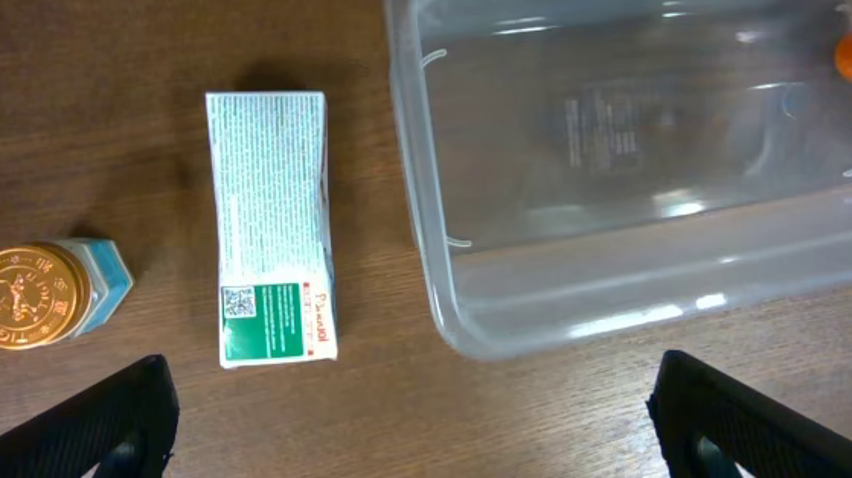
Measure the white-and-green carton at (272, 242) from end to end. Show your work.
Actual size ≈ 11.8 cm
Edges: (265, 93), (279, 362)
Size in the image = √((279 - 265)² + (362 - 93)²) = 269 px
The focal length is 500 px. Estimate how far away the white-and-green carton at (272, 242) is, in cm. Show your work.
Depth = focal length × actual size / size in the image = 500 × 11.8 / 269 = 21.9 cm
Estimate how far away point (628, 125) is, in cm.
27.6
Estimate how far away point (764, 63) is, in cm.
29.1
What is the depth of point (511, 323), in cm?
26.3
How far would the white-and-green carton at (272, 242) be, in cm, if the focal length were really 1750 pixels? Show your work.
Depth = focal length × actual size / size in the image = 1750 × 11.8 / 269 = 76.8 cm
